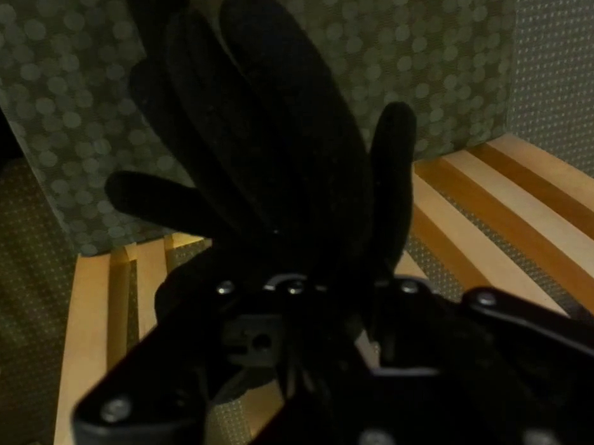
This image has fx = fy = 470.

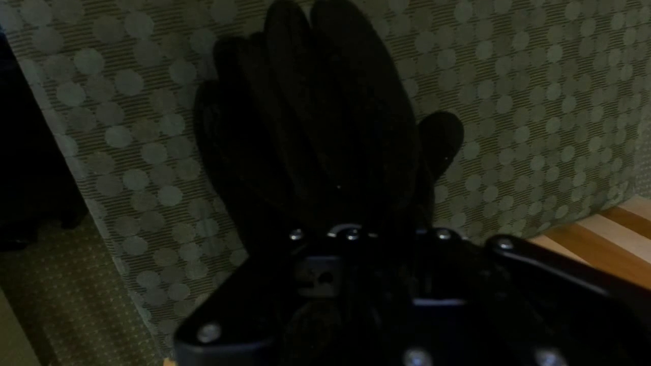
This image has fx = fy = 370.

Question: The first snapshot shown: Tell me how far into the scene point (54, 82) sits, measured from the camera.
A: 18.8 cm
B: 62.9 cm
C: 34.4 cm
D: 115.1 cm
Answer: C

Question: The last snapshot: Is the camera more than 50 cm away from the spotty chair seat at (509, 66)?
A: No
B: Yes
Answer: A

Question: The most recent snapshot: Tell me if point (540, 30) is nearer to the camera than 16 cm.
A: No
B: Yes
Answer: A

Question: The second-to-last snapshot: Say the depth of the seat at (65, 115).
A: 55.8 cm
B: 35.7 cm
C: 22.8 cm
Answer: B

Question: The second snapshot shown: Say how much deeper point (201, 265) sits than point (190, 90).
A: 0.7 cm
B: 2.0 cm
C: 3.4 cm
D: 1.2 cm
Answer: C

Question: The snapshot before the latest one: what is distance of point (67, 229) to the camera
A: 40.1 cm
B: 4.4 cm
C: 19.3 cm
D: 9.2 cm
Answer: A

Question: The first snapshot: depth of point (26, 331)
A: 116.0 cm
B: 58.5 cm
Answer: A

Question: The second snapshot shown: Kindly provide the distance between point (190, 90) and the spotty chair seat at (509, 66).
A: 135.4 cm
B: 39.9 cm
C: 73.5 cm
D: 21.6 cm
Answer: D

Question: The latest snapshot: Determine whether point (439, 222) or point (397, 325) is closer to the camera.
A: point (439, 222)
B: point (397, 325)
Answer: B

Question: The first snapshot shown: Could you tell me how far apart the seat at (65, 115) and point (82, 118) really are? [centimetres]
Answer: 1.3 cm

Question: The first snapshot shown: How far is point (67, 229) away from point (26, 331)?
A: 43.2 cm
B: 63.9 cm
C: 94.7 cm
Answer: C

